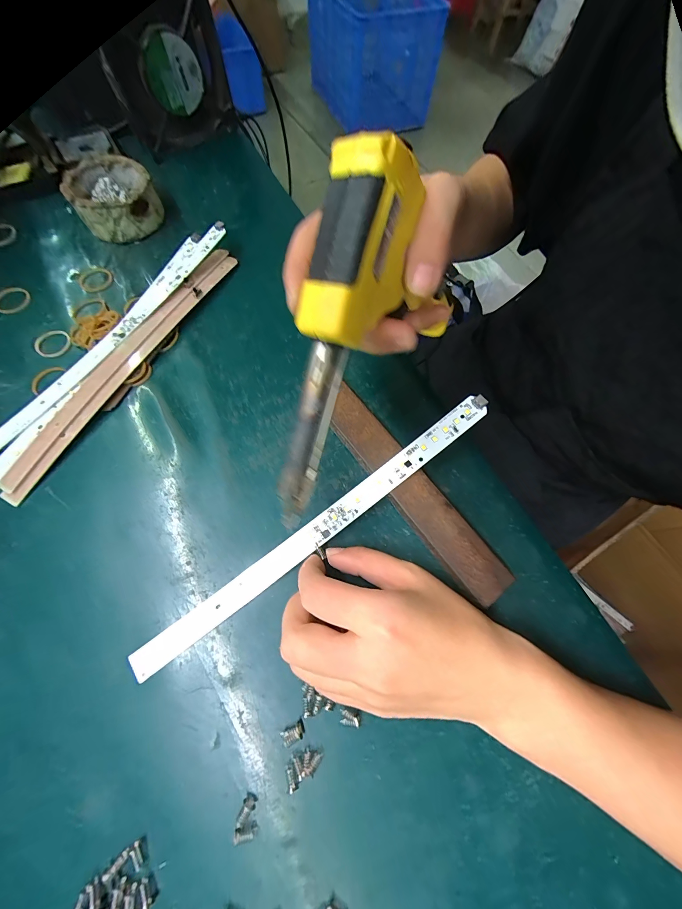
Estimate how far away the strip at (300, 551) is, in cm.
21.3
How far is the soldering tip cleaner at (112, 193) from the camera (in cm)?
33.3
